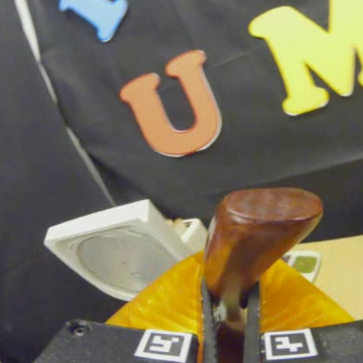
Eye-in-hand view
Q: I want to know how far the wooden spoon at (x=252, y=237) is from the camera.
A: around 7.8 cm
Q: Say the depth of the spot at pixel (x=263, y=343).
A: around 6.9 cm
Q: Length of the straight line joining the wooden spoon at (x=252, y=237) and the spot at pixel (x=183, y=223)?
A: around 74.9 cm
Q: Of the spot at pixel (x=175, y=312) and the spot at pixel (x=82, y=171), which sits deeper in the scene?
A: the spot at pixel (x=82, y=171)
Q: Estimate how far from the lens the spot at pixel (x=263, y=265) is.
A: around 9.0 cm
Q: Estimate how far from the lens the spot at pixel (x=42, y=256) is.
A: around 102.6 cm
